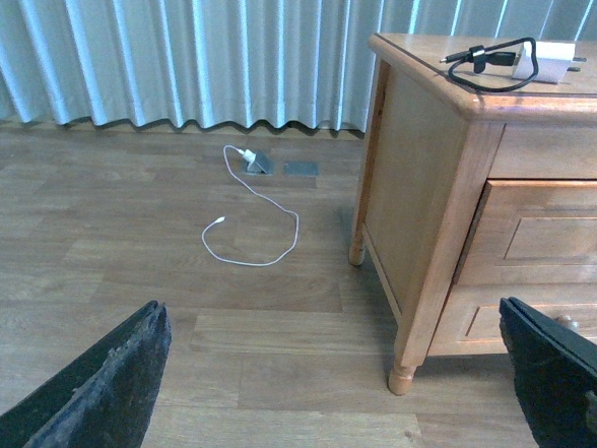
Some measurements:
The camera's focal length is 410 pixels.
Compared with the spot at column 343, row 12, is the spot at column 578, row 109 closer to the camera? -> Yep
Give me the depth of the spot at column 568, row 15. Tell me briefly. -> Close to 63.3 inches.
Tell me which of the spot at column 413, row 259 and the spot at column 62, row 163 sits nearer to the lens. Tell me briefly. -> The spot at column 413, row 259 is closer to the camera.
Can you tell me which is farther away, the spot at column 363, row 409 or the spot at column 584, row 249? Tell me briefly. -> The more distant is the spot at column 363, row 409.
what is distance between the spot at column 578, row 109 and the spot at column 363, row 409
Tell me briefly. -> Somewhere around 20.7 inches.
